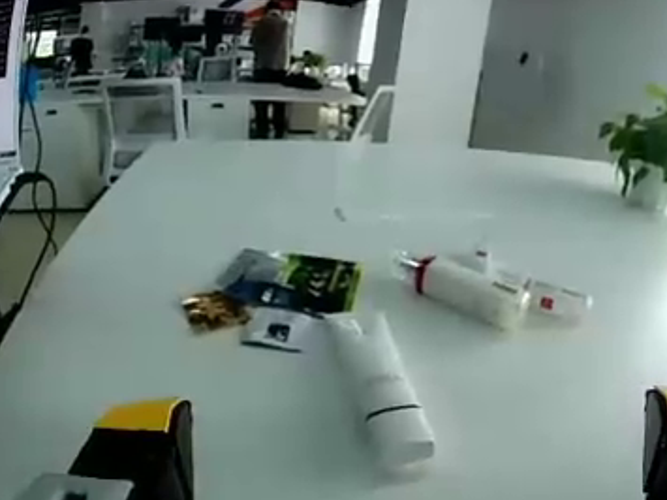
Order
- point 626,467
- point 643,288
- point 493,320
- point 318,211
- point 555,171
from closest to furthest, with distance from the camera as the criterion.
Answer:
point 626,467 < point 493,320 < point 643,288 < point 318,211 < point 555,171

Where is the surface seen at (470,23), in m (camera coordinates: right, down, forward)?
(1.006, -1.771, 2.606)

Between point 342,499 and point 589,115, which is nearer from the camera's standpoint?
point 342,499

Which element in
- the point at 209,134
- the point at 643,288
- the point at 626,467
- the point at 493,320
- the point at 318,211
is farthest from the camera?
the point at 209,134

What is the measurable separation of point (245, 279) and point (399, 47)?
2.711 metres

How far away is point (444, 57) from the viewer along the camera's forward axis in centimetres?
270.7

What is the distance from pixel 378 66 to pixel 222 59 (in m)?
1.874

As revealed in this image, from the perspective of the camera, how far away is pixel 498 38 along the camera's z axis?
3.360m

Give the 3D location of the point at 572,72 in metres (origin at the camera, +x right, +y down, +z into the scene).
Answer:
(1.882, -1.439, 2.555)

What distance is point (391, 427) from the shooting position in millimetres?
254

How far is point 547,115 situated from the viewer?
2901 millimetres

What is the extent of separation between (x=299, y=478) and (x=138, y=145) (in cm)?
199.1

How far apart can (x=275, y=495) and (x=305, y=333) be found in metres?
0.179

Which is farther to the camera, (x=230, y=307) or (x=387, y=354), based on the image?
(x=230, y=307)

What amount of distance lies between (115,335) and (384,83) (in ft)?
9.763

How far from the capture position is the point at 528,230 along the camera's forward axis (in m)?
0.659

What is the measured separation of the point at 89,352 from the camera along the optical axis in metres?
0.327

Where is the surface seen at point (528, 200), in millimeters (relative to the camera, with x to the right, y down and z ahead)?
(442, -111, 822)

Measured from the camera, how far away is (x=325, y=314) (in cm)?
41.6

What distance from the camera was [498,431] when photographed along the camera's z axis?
27.4 cm

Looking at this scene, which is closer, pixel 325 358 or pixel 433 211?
pixel 325 358

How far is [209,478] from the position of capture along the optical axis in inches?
9.27

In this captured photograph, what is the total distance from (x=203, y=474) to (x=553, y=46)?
144.20 inches
